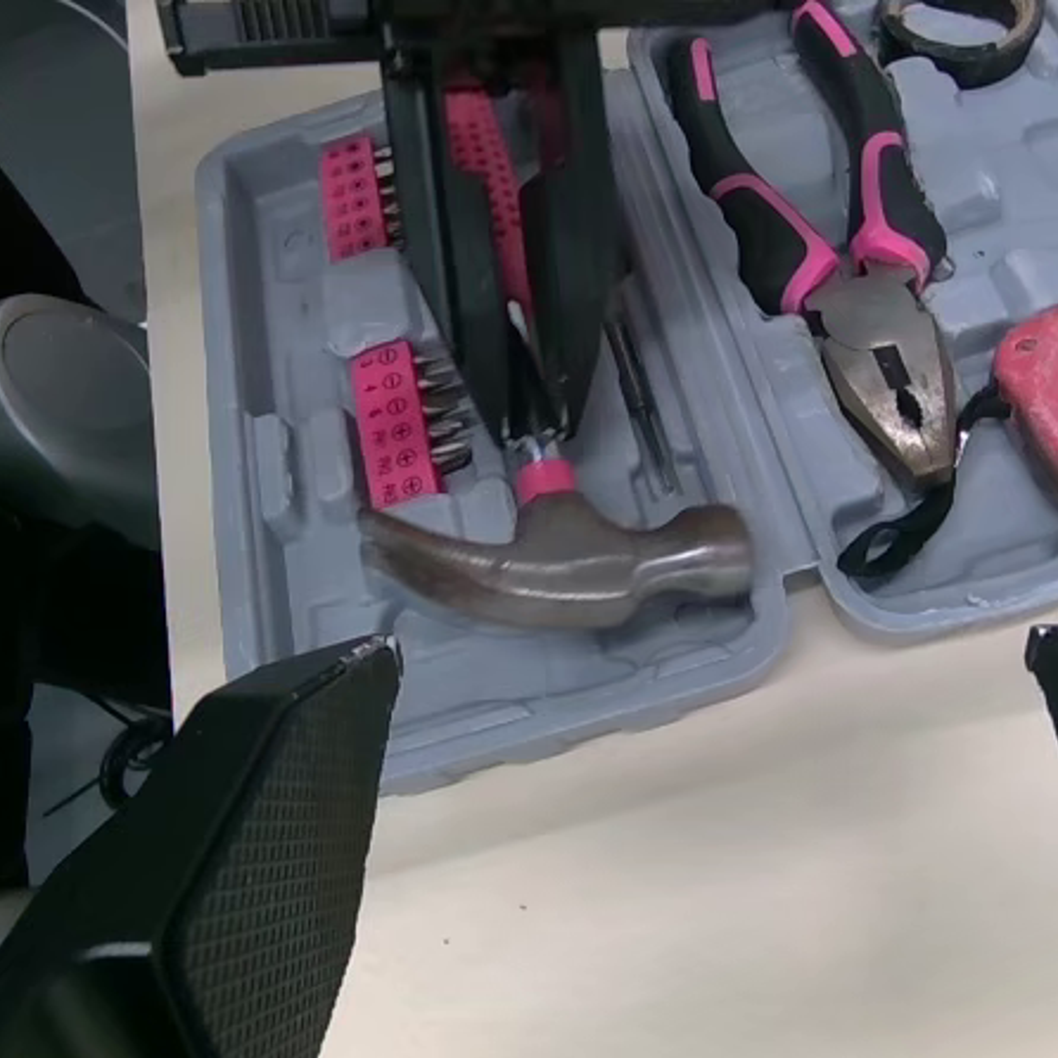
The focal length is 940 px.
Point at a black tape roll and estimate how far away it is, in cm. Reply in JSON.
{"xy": [978, 65], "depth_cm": 24.7}
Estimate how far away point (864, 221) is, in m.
0.223
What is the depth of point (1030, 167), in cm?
23.5
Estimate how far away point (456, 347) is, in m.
0.187
